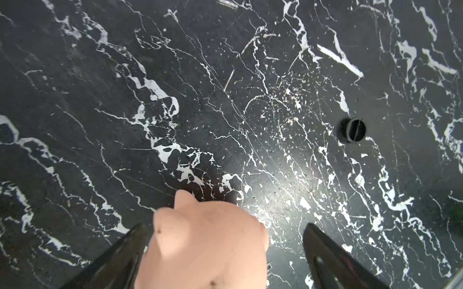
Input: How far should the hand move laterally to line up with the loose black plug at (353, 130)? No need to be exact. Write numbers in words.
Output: Right by eighteen centimetres
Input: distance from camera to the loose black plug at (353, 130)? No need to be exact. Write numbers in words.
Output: Twenty-three centimetres
